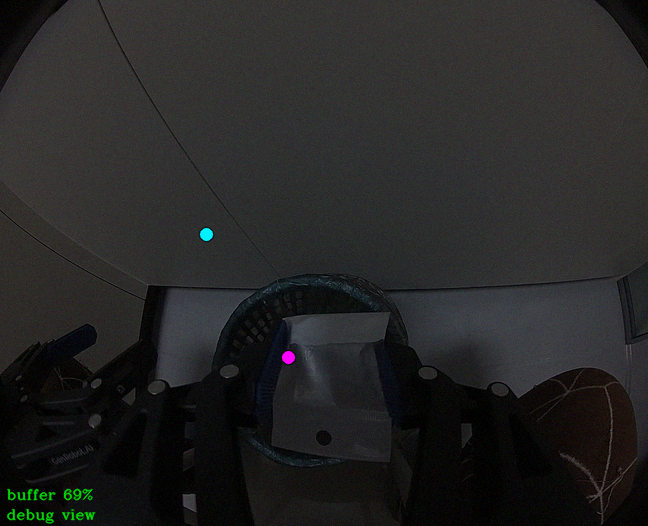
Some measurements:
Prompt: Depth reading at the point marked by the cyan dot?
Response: 30.5 cm

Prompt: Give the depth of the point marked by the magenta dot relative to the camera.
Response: 11.5 cm

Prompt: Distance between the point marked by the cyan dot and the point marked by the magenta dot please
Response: 25.4 cm

